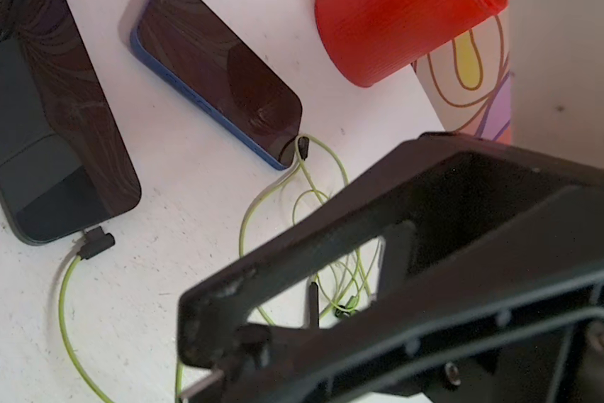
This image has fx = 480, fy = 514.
- true length of the blue-rimmed phone located at (214, 69) (millimetres): 144
- line length the big black phone located at (19, 84) to the blue-rimmed phone located at (214, 69) (millimetres): 134
